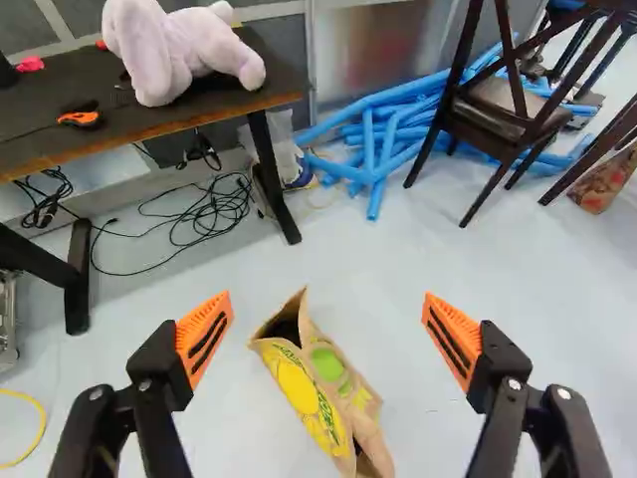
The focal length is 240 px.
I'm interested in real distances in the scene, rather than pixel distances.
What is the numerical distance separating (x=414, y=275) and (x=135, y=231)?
1310mm

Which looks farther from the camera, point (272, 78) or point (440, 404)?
point (440, 404)

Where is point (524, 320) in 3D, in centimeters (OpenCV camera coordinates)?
(76.3, 27.6, 91.1)

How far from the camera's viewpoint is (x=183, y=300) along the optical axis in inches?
37.39

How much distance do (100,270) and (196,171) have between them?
0.631 meters

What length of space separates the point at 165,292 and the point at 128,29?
85.8cm

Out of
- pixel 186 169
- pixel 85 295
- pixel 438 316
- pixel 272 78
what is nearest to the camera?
pixel 438 316

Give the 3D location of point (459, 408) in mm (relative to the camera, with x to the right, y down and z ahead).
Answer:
(426, 516, 759)

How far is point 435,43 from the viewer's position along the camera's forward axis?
1294 millimetres

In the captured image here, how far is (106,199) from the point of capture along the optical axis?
1148mm

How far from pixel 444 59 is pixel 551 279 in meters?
1.359

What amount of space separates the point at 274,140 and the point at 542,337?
1322 millimetres

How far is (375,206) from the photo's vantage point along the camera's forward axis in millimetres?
1150

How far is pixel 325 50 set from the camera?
3.501ft

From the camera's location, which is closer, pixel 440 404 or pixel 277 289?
pixel 440 404

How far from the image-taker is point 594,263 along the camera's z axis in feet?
3.439

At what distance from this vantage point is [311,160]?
1.260m

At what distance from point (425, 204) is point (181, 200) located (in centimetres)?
127.0

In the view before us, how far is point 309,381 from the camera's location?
0.623m

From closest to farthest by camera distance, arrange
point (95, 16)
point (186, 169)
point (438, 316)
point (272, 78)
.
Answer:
point (438, 316)
point (272, 78)
point (95, 16)
point (186, 169)

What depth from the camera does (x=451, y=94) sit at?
0.877m

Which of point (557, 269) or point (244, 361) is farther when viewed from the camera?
point (557, 269)

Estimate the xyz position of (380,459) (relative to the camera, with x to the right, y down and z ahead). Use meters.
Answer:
(0.110, 0.435, 0.485)
